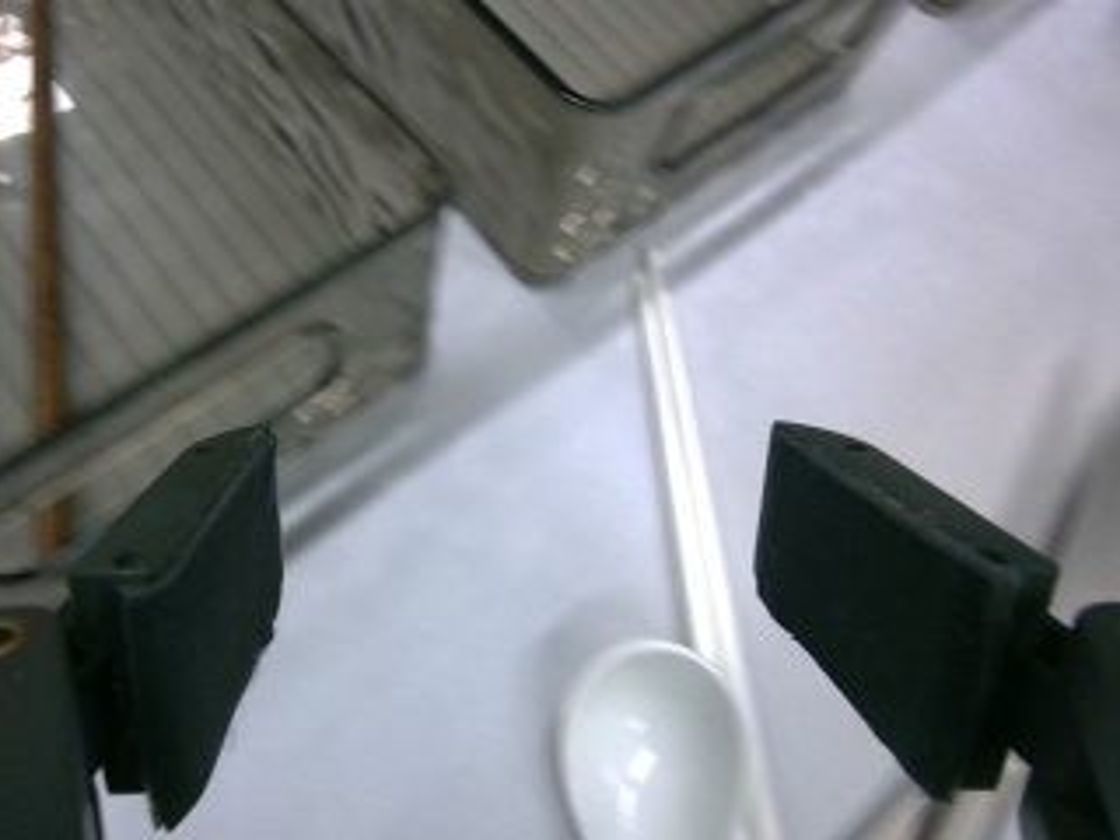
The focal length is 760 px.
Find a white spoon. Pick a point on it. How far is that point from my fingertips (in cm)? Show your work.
Where the fingertips would meet: pixel (526, 471), depth ≈ 11.4 cm
White spoon: pixel (649, 743), depth ≈ 18.8 cm
Ahead = object depth − fingertip depth = 18.8 − 11.4 = 7.4 cm
Right of the fingertips ≈ 3.7 cm
Down from the fingertips ≈ 7.3 cm
Total distance = √(ahead² + right² + down²) = √(7.4² + 3.7² + 7.3²) = 11.0 cm
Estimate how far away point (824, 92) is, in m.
0.251
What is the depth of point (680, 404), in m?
0.222
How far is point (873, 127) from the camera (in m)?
0.263
